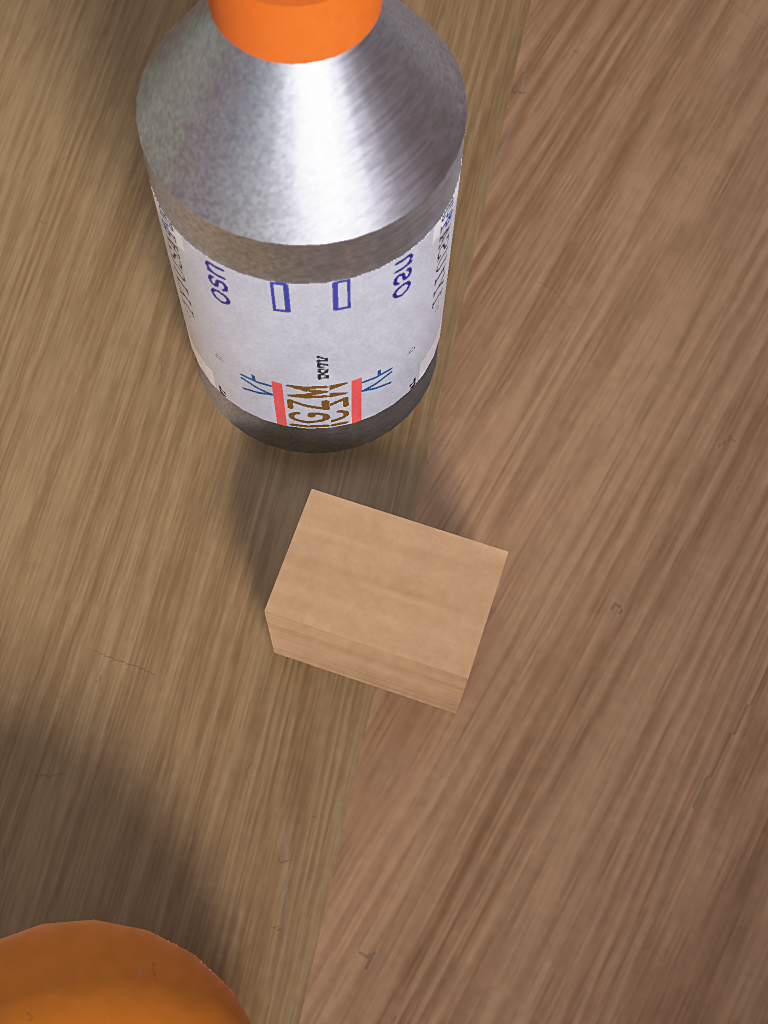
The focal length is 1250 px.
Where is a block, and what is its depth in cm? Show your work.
Position in the image: (383, 600)
Endpoints: (282, 566), (482, 632)
Size in pixels = sqrt((482 - 282)**2 + (632 - 566)**2) = 211 px
True size ~ 4.5 cm
Distance = focal length * true size / size in pixels = 1250 * 4.5 / 211 = 26.7 cm
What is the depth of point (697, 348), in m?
0.329
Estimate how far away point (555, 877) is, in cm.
27.9
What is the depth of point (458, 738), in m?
0.290
